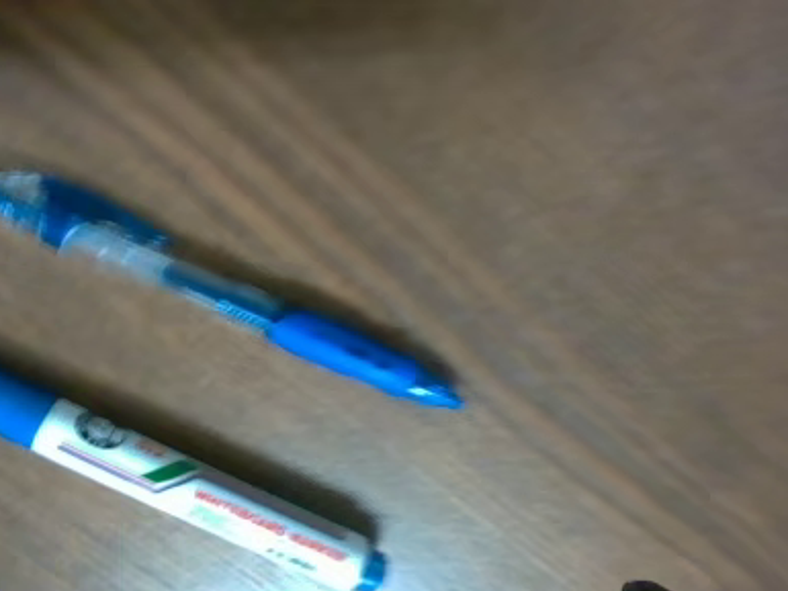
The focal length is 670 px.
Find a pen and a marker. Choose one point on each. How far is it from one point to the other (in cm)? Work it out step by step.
Pen: pixel (78, 223), depth ≈ 16.3 cm
Marker: pixel (37, 420), depth ≈ 16.7 cm
Difference across the image ≈ 5.0 cm
Depth difference = 16.7 - 16.3 = 0.4 cm
Total distance = sqrt(difference across the image^2 + depth difference^2) = sqrt(5.0^2 + 0.4^2) = 5.0 cm
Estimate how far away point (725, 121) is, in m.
0.181
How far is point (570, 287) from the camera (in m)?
0.186
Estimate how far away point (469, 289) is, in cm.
18.4
